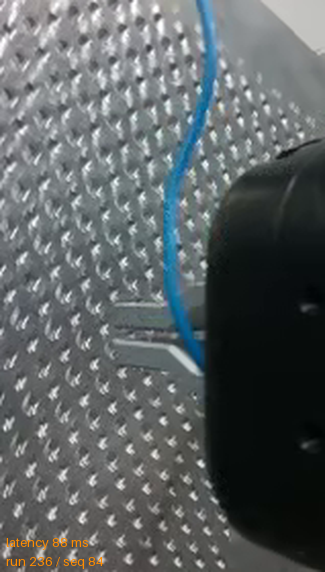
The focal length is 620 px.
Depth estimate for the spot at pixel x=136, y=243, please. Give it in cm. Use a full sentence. The spot at pixel x=136, y=243 has a depth from the camera of 36.0 cm.
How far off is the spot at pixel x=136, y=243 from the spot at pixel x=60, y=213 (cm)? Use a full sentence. Measured in 3D, the distance from the spot at pixel x=60, y=213 to the spot at pixel x=136, y=243 is 5.4 cm.
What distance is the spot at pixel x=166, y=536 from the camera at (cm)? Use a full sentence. As far as I can tell, the spot at pixel x=166, y=536 is 37.8 cm from the camera.
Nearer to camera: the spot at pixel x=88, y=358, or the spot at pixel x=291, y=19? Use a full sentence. Between the spot at pixel x=88, y=358 and the spot at pixel x=291, y=19, the one that comes first in depth is the spot at pixel x=88, y=358.
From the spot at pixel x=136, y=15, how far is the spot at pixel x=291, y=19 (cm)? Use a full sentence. A straight line from the spot at pixel x=136, y=15 to the spot at pixel x=291, y=19 would be 134.4 cm long.
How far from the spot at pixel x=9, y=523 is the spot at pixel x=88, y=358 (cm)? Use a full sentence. The vector from the spot at pixel x=88, y=358 to the spot at pixel x=9, y=523 has a length of 9.2 cm.
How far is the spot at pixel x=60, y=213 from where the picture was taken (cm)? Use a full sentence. The depth of the spot at pixel x=60, y=213 is 32.4 cm.
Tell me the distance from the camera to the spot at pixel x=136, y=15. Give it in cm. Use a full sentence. The distance from the camera to the spot at pixel x=136, y=15 is 35.2 cm.
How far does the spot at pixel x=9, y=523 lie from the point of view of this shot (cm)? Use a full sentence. The range from the camera to the spot at pixel x=9, y=523 is 31.1 cm.
